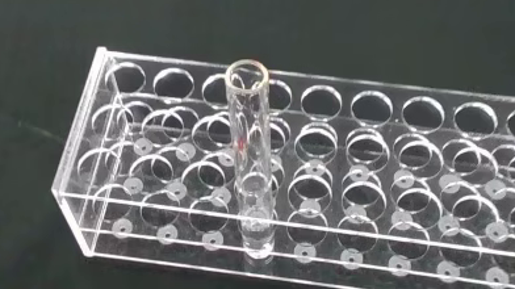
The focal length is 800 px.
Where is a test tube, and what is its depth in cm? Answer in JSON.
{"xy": [246, 76], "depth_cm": 30.1}
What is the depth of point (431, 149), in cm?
37.5
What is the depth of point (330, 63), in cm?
47.8
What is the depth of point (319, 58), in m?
0.480
